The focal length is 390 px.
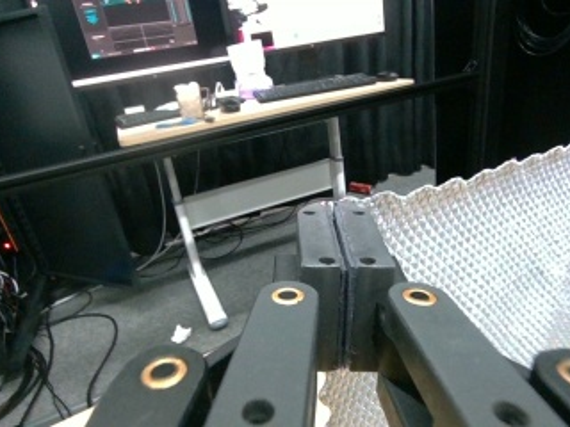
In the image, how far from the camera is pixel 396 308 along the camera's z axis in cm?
6.8

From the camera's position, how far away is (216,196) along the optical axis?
5.303 ft

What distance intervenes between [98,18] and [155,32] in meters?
0.179

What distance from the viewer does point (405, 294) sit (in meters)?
0.072

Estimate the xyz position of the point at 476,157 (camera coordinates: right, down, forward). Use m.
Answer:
(0.687, -0.201, 1.366)

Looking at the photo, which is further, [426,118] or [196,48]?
[426,118]

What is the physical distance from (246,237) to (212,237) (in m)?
0.186

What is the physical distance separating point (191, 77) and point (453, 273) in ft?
5.343

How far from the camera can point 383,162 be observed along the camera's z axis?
2.373 meters

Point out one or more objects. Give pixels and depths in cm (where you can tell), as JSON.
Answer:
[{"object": "keyboard", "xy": [316, 86], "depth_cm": 135.4}, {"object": "cloth", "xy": [537, 258]}]

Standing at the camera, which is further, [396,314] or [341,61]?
[341,61]

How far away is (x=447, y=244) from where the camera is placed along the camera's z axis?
0.146 m

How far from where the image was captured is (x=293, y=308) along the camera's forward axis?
0.224ft

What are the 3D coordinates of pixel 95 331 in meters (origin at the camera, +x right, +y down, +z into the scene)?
(-0.736, 0.461, 1.503)

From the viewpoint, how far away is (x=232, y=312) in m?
1.479

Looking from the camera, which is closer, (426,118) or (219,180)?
(219,180)

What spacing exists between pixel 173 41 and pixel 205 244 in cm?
98.0

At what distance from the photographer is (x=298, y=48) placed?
4.967 ft
